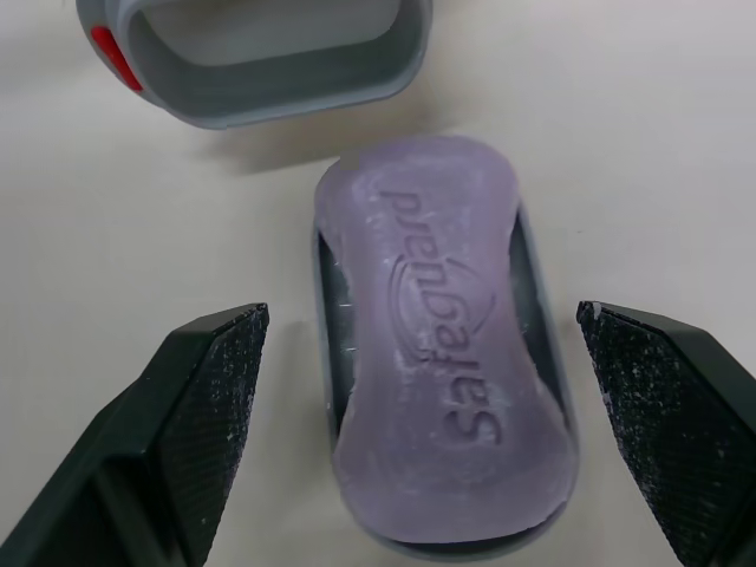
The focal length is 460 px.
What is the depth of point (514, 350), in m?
0.089
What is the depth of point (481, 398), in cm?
8.4
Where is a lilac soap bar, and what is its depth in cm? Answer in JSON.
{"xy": [455, 448], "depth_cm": 8.0}
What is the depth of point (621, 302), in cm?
11.2
